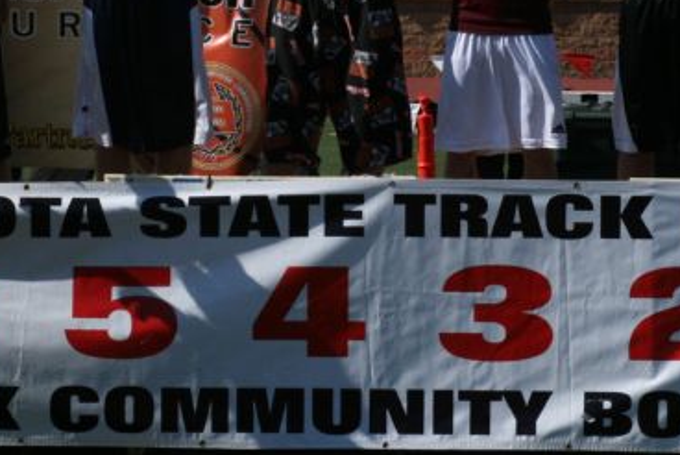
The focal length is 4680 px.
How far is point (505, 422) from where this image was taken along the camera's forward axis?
15074mm

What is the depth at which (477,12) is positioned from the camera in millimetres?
16622

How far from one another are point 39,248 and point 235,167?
17.7 ft

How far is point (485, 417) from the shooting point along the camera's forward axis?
15087 millimetres

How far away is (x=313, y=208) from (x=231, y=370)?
1.93 feet

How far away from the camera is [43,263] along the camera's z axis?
15.2 meters

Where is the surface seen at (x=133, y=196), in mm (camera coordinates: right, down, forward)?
(-670, -99, 15199)

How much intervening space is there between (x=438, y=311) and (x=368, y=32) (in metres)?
1.75

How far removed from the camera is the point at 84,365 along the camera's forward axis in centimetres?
1513

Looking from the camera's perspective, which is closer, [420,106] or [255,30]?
[255,30]

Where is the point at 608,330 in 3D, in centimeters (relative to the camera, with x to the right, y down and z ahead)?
(86, 33, 1510)

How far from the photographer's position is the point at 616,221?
15.1 metres

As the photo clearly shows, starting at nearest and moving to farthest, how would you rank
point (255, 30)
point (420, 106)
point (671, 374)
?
1. point (671, 374)
2. point (255, 30)
3. point (420, 106)

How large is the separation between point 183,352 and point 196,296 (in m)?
0.18

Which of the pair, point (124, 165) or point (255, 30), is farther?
point (255, 30)

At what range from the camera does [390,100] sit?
1677 centimetres

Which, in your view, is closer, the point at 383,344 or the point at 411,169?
the point at 383,344

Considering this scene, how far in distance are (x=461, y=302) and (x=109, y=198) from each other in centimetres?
119

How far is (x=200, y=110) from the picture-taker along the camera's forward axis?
702 inches

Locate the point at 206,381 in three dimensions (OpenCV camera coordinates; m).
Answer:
(-0.43, 0.50, 15.09)

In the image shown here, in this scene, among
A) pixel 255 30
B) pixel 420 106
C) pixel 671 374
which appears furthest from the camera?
pixel 420 106

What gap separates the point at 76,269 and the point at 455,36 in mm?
2154

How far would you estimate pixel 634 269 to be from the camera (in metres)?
15.1
